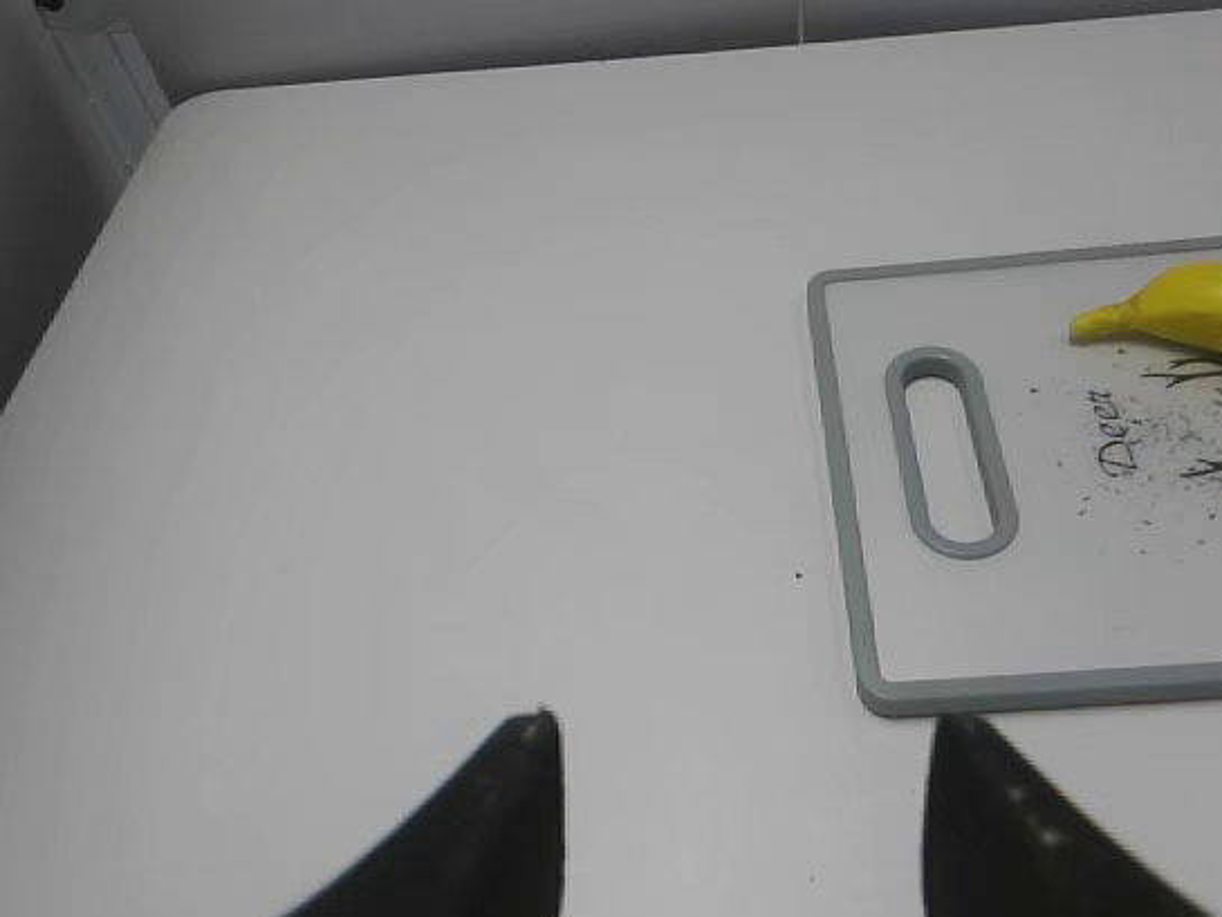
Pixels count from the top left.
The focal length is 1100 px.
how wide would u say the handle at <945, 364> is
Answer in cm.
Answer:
Something like 4.1 cm.
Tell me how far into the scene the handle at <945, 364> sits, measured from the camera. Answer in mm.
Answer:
I'd estimate 469 mm.
